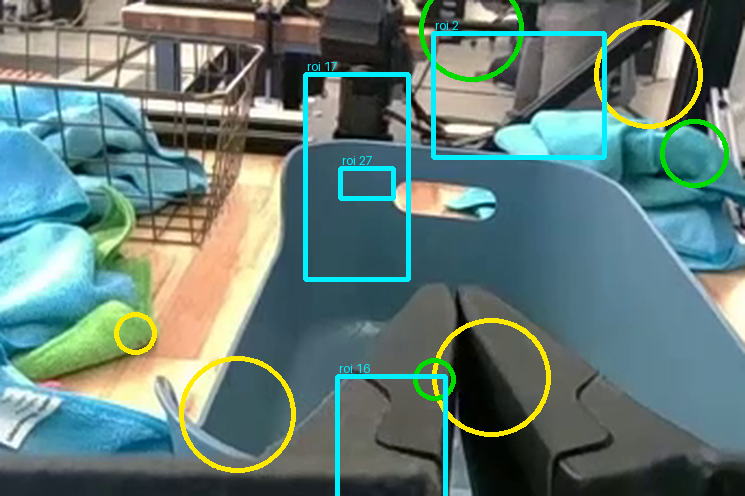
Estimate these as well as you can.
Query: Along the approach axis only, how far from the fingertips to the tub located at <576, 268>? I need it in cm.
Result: 27.2
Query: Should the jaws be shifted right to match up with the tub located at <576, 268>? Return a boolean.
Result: true
